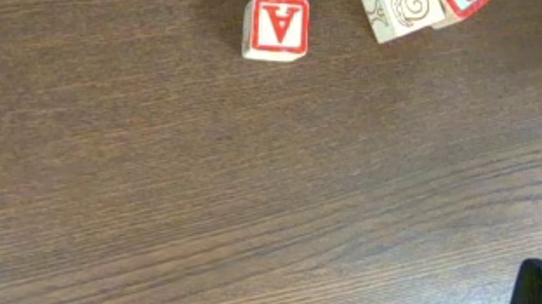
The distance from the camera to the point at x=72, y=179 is 30.1 centimeters.
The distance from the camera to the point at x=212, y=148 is 31.6 centimeters.
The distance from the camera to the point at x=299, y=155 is 32.6 centimeters.
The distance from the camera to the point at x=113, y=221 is 30.6 centimeters.
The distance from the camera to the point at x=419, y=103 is 34.0 centimeters.
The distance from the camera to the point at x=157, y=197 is 31.1 centimeters.
